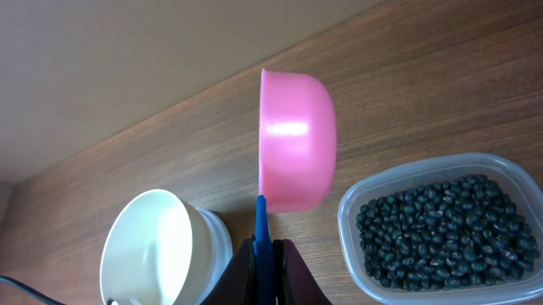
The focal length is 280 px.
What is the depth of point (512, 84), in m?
0.305
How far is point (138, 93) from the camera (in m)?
0.562
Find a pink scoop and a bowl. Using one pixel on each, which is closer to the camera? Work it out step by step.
Pink scoop: pixel (297, 141), depth: about 10.8 cm
Bowl: pixel (168, 244), depth: about 41.6 cm
Compare the depths: 10.8 < 41.6
Closer: pink scoop
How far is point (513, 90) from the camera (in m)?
0.303
